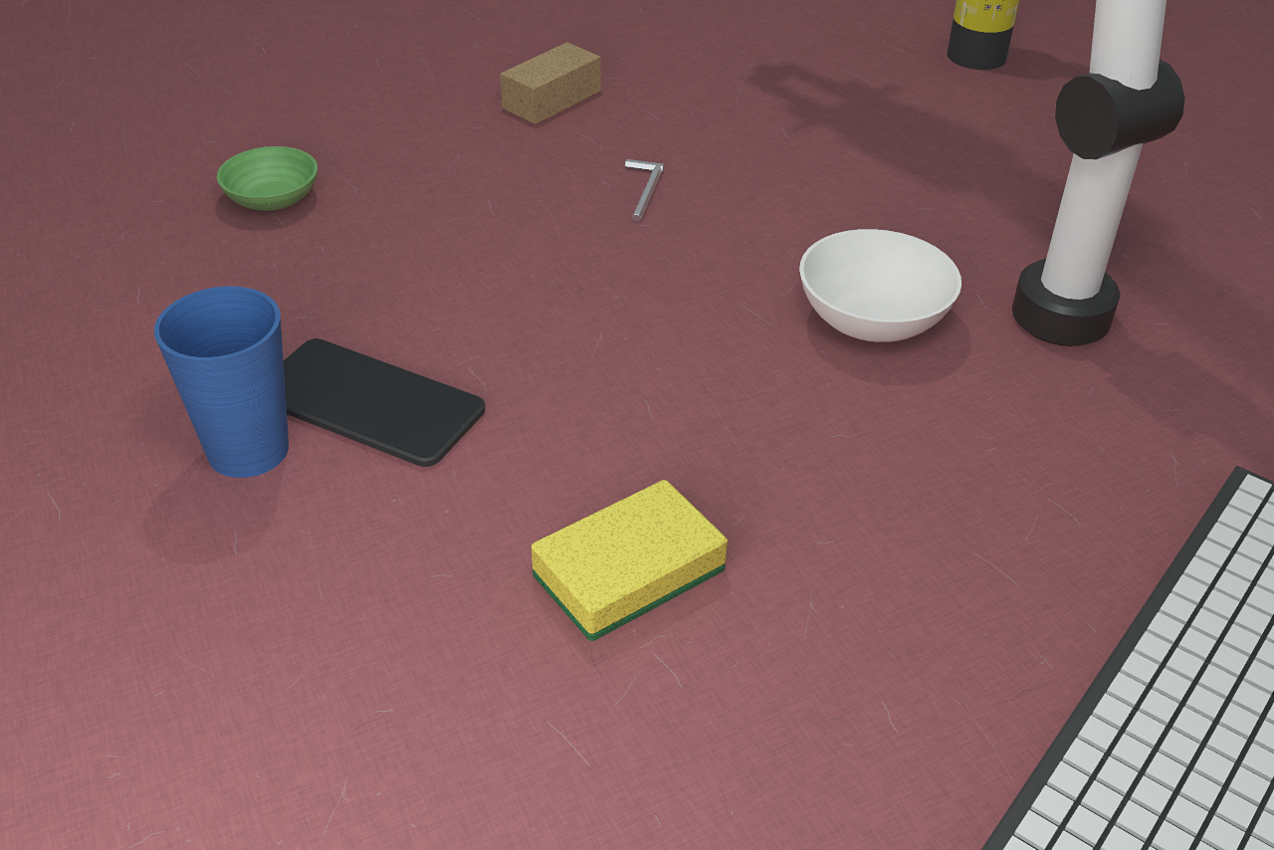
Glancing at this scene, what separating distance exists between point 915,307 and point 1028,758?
406 mm

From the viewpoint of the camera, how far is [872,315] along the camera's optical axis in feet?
3.38

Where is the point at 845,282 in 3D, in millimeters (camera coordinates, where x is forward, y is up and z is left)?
(1052, 112, -163)

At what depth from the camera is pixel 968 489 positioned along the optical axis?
0.89 metres

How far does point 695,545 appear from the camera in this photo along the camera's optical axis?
2.664ft

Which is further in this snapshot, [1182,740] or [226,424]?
[226,424]

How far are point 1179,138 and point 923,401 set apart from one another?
485 millimetres

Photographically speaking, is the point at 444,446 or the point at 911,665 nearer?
the point at 911,665

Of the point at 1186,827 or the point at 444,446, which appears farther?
the point at 444,446

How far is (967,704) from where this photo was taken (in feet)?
2.50

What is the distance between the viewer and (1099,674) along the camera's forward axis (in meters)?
0.76

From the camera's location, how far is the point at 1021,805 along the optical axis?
0.70 metres

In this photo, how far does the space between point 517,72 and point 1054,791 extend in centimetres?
82.4

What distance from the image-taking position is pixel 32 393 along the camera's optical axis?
0.95m

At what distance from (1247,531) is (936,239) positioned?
1.228 feet

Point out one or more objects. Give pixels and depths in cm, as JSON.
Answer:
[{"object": "cup", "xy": [233, 384], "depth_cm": 83.0}, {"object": "phone", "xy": [377, 402], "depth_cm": 93.8}]

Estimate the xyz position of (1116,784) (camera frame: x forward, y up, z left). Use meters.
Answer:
(0.704, -0.189, -0.251)

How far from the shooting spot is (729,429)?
935mm
